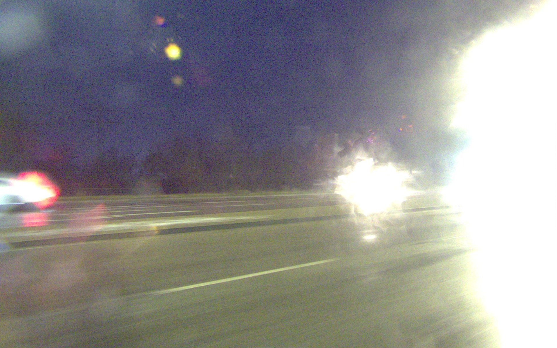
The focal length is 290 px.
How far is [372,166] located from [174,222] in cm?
3760

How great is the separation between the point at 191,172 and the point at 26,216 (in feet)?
58.9

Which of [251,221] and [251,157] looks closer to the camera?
[251,221]

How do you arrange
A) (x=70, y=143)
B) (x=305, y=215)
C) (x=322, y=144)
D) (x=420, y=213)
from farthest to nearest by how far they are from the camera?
(x=70, y=143) → (x=322, y=144) → (x=420, y=213) → (x=305, y=215)

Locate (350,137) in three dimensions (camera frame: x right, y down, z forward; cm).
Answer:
(1237, -654, 5072)

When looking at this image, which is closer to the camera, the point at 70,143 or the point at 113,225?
the point at 113,225

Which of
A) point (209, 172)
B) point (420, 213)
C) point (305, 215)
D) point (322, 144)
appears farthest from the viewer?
point (322, 144)

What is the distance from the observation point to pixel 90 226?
6.76 m

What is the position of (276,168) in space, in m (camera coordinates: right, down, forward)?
(-0.47, -0.86, 35.13)

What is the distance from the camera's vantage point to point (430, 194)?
1684 cm

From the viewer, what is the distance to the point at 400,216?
31.8ft

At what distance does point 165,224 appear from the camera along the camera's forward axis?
23.5 ft

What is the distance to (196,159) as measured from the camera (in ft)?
99.9

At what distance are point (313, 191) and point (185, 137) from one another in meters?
20.0

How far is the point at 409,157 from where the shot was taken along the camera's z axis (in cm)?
4968

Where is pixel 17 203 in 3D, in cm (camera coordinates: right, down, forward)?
(-1154, 117, 1254)

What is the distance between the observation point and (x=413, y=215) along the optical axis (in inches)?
395

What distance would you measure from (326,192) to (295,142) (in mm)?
19858

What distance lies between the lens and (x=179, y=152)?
117 ft

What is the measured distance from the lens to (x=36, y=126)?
27.5 metres

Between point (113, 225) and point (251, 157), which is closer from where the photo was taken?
point (113, 225)

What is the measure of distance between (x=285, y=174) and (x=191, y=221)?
27909mm

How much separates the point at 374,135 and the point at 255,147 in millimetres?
25048
